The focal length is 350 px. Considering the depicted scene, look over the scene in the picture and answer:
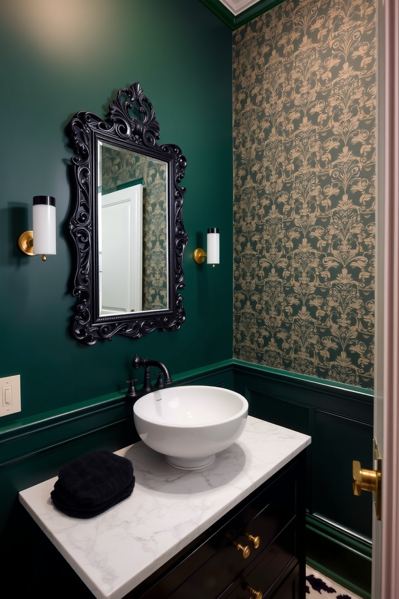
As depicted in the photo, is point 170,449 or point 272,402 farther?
point 272,402

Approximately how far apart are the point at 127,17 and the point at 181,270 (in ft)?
3.69

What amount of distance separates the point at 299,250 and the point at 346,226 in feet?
0.88

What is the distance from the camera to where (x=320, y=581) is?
5.56ft

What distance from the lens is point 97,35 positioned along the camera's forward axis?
141 cm

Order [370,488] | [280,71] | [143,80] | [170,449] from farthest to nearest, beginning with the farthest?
[280,71], [143,80], [170,449], [370,488]

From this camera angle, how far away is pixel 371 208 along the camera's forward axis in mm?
1563

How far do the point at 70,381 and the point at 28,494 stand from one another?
1.28 feet

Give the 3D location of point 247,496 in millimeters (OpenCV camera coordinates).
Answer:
(158, 652, 1165)

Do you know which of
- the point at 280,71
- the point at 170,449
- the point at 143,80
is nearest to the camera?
the point at 170,449

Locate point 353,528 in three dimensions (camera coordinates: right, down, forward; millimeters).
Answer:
(728, 1082, 1665)

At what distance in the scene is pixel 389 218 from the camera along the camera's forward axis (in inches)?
19.6

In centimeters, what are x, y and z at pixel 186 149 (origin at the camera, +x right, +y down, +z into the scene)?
(-7, -78, 182)

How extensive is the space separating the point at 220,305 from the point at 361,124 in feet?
3.71

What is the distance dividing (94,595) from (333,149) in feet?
6.10

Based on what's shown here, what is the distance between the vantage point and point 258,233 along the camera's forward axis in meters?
2.02

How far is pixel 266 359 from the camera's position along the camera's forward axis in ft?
6.62

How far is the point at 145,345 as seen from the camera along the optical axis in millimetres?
1634

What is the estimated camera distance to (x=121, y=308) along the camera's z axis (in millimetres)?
1509

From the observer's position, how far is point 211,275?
2.00 m

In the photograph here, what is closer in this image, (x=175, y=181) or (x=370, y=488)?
(x=370, y=488)

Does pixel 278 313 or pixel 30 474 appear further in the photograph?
pixel 278 313

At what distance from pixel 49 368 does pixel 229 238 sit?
127 cm
